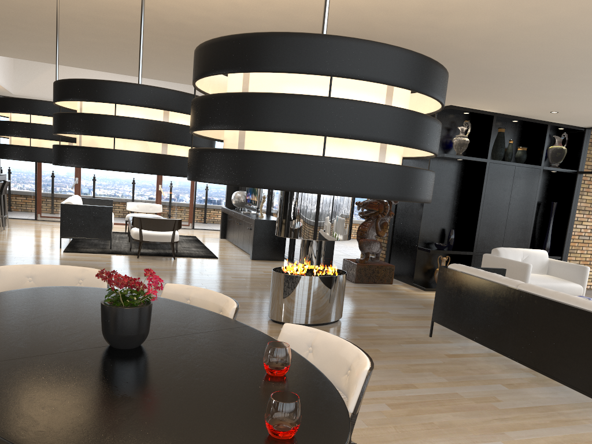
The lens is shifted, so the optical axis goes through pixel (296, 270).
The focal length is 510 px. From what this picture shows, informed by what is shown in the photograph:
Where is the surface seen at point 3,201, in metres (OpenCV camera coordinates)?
(-5.93, -1.41, 10.36)

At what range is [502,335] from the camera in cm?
430

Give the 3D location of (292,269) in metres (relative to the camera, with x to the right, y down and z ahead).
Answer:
(-0.04, -0.01, 5.21)

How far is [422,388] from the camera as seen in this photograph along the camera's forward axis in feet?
12.7

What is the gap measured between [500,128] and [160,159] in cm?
744

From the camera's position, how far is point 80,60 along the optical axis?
6621mm

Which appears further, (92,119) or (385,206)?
(385,206)

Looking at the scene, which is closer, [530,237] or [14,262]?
[14,262]

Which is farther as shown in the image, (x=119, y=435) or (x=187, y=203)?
(x=187, y=203)

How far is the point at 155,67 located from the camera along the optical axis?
665cm

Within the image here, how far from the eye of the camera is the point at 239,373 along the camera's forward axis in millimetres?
1764

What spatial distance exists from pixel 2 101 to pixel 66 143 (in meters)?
0.29

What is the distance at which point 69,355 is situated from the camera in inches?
70.1

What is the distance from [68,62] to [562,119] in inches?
281

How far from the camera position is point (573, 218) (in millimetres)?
8416

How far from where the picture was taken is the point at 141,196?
1452 cm

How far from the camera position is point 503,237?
8.06 m

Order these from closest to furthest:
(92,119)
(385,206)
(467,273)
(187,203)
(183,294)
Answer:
(92,119), (183,294), (467,273), (385,206), (187,203)

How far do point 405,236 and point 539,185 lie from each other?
2.24m

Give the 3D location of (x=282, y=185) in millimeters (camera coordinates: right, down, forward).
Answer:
(-23, -148, 883)

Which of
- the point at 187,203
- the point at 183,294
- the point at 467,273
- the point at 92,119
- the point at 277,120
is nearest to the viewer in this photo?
the point at 277,120

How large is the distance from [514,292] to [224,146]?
3.70 m

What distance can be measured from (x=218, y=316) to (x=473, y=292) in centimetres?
298
